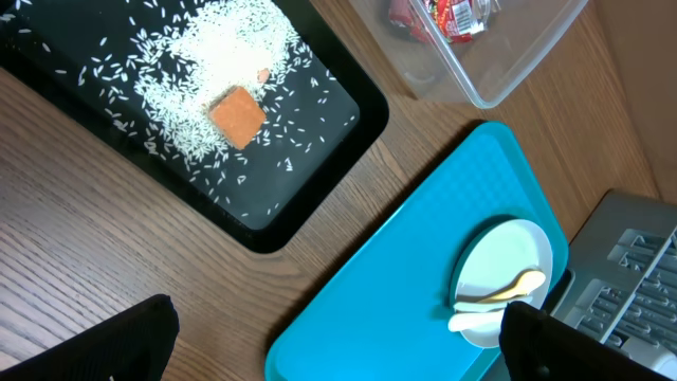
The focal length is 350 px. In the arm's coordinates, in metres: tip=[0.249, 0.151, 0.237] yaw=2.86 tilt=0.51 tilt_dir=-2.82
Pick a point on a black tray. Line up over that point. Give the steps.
Black tray: pixel (264, 232)
Spot straight below the gripper: (227, 183)
Offset right in the image ≈ 0.033 m
Offset up in the image ≈ -0.050 m
Image right, in the arm's axes = (cos(yaw), sin(yaw)) = (cos(2.86), sin(2.86)) = (-0.961, 0.278)
Image up, in the arm's axes = (-sin(yaw), cos(yaw)) = (-0.278, -0.961)
Move = offset right × image right + offset up × image up = 0.033 × (-0.961, 0.278) + (-0.050) × (-0.278, -0.961) = (-0.018, 0.057) m
Goal = tip + move = (0.249, 0.151) + (-0.018, 0.057) = (0.231, 0.208) m
Distance to move = √((-0.018)² + 0.057²) = 0.060 m
Lined up to begin with (within 0.02 m)? 0.060 ≥ 0.02, so no
